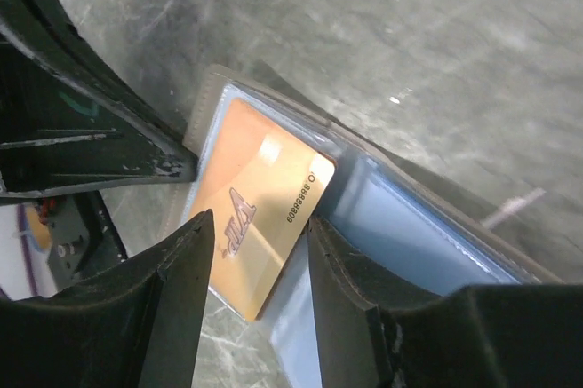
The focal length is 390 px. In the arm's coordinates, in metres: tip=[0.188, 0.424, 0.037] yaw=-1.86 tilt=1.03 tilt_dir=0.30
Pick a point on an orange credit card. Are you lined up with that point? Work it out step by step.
Orange credit card: pixel (267, 175)
Going straight down, the gripper lands at: (271, 218)
Gap right in the image ~ -0.001 m
Gap up in the image ~ 0.017 m
Image right, in the arm's axes = (cos(yaw), sin(yaw)) = (cos(-1.86), sin(-1.86)) = (-0.285, -0.958)
Image up, in the arm's axes = (-sin(yaw), cos(yaw)) = (0.958, -0.285)
Move = gap right * image right + gap up * image up = -0.001 * (-0.285, -0.958) + 0.017 * (0.958, -0.285) = (0.017, -0.004) m
Goal = tip + move = (0.188, 0.424) + (0.017, -0.004) = (0.205, 0.420) m
Length of the move = sqrt(0.017**2 + (-0.004)**2) = 0.017 m
Lined up (within 0.02 m)? 0.017 < 0.02, so yes
